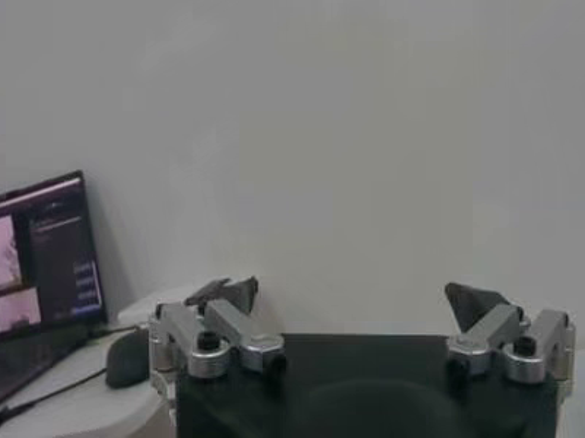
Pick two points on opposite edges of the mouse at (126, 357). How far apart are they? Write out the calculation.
Physical span ≈ 5.8 cm
Opposite edges: (126, 335), (126, 386)
Span in the image = 386 - 335 = 51 px
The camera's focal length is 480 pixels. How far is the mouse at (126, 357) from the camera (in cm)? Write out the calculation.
Distance from the camera = focal length · physical span / span in the image = 480 · 5.8 / 51 = 54.6 cm
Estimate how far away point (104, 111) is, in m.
0.792
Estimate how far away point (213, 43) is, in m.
0.744
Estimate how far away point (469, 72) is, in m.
0.675
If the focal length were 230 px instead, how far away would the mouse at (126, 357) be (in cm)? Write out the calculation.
Distance from the camera = focal length · physical span / span in the image = 230 · 5.8 / 51 = 26.2 cm
